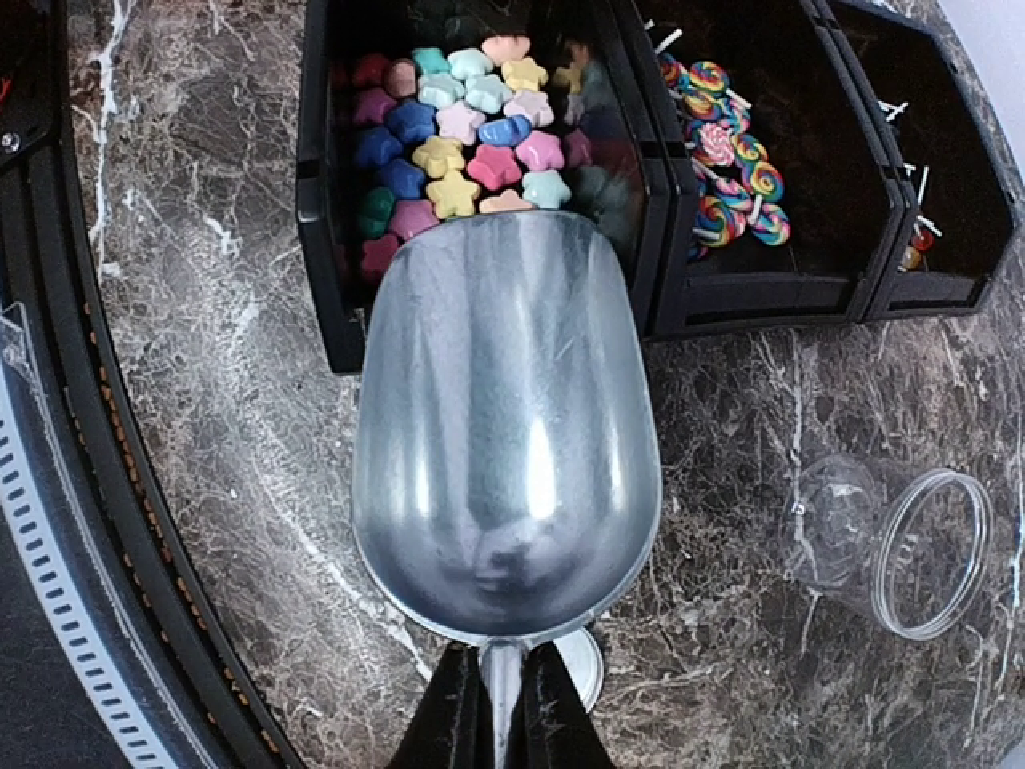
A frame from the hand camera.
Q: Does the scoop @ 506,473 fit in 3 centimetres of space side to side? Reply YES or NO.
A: NO
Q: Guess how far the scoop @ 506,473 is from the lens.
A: 9.8 centimetres
